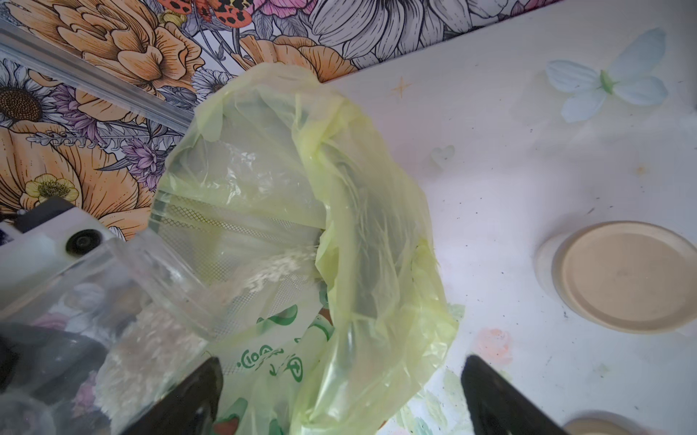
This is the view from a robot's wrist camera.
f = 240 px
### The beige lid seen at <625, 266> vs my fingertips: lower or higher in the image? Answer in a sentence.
In the image, the beige lid seen at <625, 266> appears higher than the fingertips.

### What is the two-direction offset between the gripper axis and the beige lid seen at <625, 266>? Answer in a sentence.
It's 219 mm to the right and 22 mm down in the gripper's frame.

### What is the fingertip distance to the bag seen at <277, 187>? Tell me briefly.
Roughly 190 mm.

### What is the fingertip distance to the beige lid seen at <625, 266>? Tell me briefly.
Roughly 240 mm.

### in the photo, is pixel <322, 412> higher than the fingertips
No.

